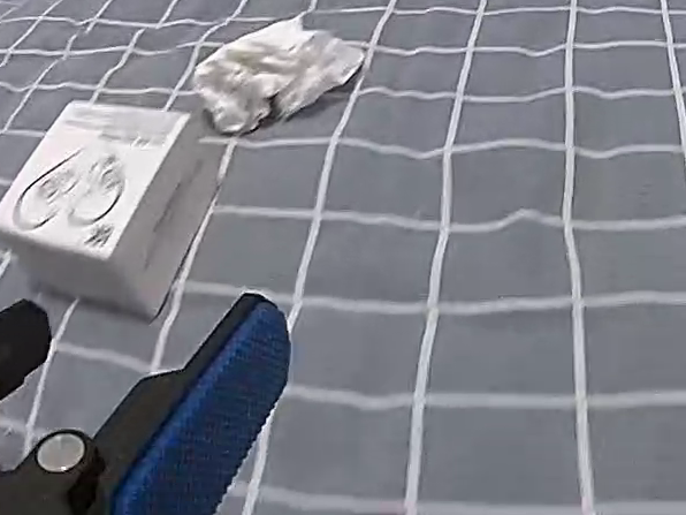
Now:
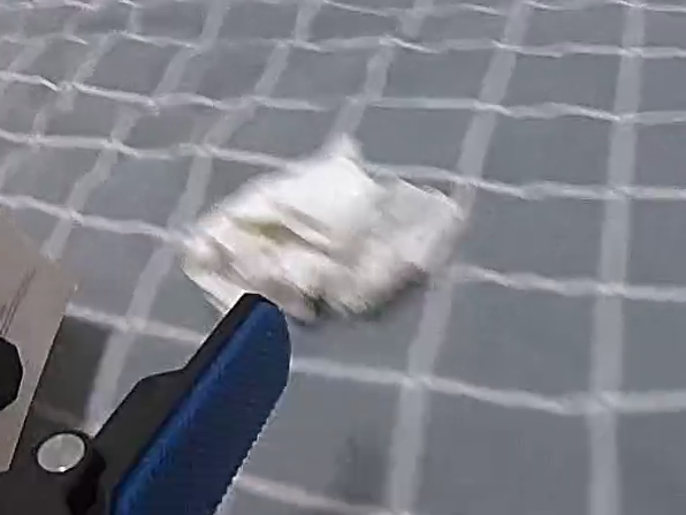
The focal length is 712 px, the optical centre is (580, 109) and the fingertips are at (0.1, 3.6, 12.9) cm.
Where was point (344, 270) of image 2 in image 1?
[290, 81]
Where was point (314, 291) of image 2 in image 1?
[270, 95]
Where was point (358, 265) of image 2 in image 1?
[300, 79]
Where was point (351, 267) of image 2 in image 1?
[295, 80]
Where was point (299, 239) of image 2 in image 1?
[263, 61]
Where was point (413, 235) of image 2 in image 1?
[337, 63]
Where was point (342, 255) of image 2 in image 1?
[289, 71]
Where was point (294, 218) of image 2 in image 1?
[260, 49]
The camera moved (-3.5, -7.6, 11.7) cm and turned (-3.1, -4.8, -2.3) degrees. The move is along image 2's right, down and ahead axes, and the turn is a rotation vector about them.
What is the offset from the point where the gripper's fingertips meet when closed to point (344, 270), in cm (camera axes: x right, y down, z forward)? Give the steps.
Match in image 1: (290, 81)
Lens distortion: noticeable, but triangulation still works here
With the camera's turn undone = (290, 81) rotated by (3.1, 4.8, 2.3) degrees = (358, 34)
Parallax in y = 34 - 270 = -236 px
Pixels from centre = 34 - 109 = -75 px
Depth = (focal length * move down - pixels from centre * move ahead) / parallax = (712 * (-7.6) - (-75) * 11.7) / (-236) = (-5411.2 - (-877.5)) / (-236) = -4533.7 / (-236) = 19.2 cm
Right of the camera ~ -6.7 cm
Down from the camera ~ 4.6 cm
From the fingertips = (right, down, depth) - fingertips = (-6.7, 4.6, 19.2) - (0.1, 3.6, 12.9) = (-6.8, 1.0, 6.3) cm
Between the fingers? no
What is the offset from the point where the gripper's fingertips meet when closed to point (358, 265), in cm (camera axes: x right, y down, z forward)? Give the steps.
Match in image 1: (300, 79)
Lens distortion: noticeable, but triangulation still works here
With the camera's turn undone = (300, 79) rotated by (3.1, 4.8, 2.3) degrees = (368, 32)
Parallax in y = 32 - 265 = -233 px
Pixels from centre = 32 - 109 = -77 px
Depth = (focal length * move down - pixels from centre * move ahead) / parallax = (712 * (-7.6) - (-77) * 11.7) / (-233) = (-5411.2 - (-900.9)) / (-233) = -4510.3 / (-233) = 19.4 cm
Right of the camera ~ -6.4 cm
Down from the camera ~ 4.5 cm
From the fingertips = (right, down, depth) - fingertips = (-6.4, 4.5, 19.4) - (0.1, 3.6, 12.9) = (-6.5, 0.9, 6.5) cm
Between the fingers? no
